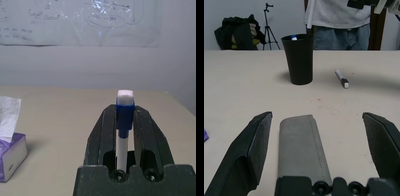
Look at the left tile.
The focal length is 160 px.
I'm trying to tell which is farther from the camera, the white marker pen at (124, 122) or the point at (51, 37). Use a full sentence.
Between the white marker pen at (124, 122) and the point at (51, 37), the greater distance from the camera belongs to the point at (51, 37).
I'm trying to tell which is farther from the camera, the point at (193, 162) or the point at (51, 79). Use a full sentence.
Between the point at (193, 162) and the point at (51, 79), the greater distance from the camera belongs to the point at (51, 79).
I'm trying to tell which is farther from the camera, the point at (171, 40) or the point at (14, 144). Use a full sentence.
Between the point at (171, 40) and the point at (14, 144), the greater distance from the camera belongs to the point at (171, 40).
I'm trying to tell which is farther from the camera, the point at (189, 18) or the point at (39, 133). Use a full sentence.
Between the point at (189, 18) and the point at (39, 133), the greater distance from the camera belongs to the point at (189, 18).
